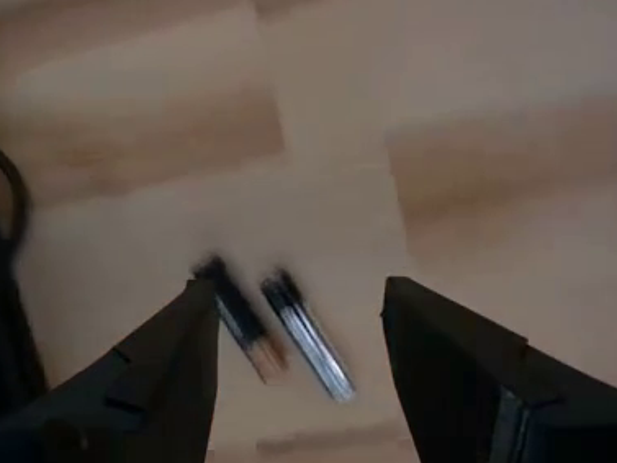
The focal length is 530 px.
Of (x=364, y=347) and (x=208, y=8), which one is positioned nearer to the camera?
(x=208, y=8)

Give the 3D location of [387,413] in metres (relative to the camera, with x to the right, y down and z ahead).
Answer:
(0.025, 0.059, 0.177)

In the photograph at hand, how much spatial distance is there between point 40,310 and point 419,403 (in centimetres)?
13.4

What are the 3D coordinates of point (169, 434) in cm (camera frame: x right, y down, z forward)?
(-1.8, 2.6, 6.7)

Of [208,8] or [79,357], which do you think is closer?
[208,8]

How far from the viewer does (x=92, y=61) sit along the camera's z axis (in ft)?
0.50

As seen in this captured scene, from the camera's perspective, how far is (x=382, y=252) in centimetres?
16.6

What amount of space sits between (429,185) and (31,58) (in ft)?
0.42

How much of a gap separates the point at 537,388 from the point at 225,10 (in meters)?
0.13

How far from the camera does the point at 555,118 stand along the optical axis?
158 millimetres

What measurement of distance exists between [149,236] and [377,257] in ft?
0.23

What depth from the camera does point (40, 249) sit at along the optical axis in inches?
6.50

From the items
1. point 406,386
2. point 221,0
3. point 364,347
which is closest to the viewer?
point 406,386

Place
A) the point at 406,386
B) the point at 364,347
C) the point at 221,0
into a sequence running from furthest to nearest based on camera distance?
the point at 364,347 → the point at 221,0 → the point at 406,386

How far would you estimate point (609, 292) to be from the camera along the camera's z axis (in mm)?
169

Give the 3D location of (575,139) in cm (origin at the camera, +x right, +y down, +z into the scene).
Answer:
(7.5, -2.6, 15.9)

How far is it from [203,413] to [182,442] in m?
0.01

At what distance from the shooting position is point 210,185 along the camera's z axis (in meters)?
0.16

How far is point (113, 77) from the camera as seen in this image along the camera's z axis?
15.4 cm

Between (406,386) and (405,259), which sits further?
(405,259)

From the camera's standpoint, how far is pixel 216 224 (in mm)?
164

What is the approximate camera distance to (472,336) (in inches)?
3.17

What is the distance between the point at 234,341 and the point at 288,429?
3.5 centimetres
